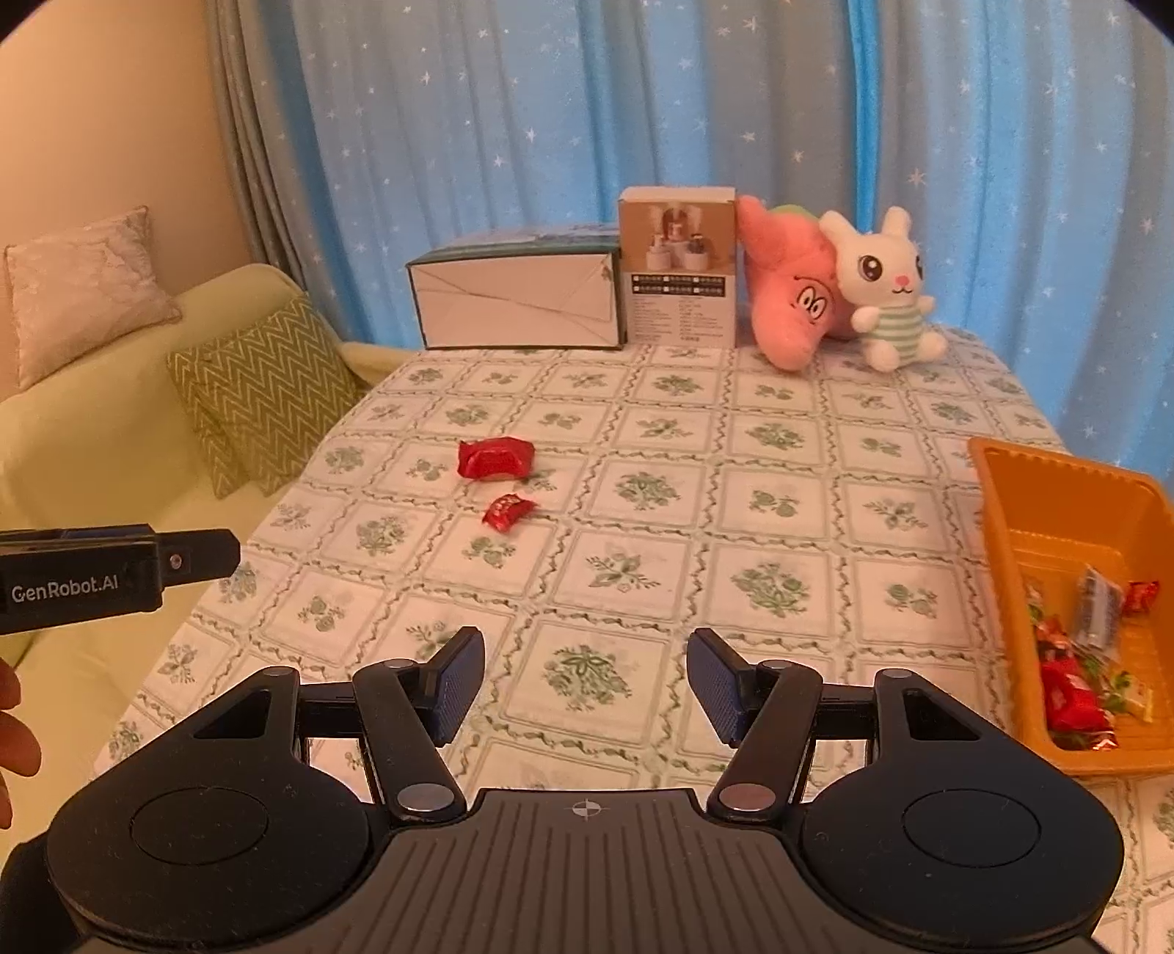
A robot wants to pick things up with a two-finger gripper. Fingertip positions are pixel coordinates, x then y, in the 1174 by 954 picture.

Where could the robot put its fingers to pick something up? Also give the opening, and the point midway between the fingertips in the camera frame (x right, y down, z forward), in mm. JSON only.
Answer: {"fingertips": [[476, 503], [547, 524]], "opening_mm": 68, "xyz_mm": [-58, 5, 427]}

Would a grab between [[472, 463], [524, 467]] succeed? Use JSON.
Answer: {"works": false, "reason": "too_narrow"}

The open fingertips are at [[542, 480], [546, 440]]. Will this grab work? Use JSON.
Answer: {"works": false, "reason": "misses"}

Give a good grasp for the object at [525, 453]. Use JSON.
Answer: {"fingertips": [[446, 476], [547, 465]]}

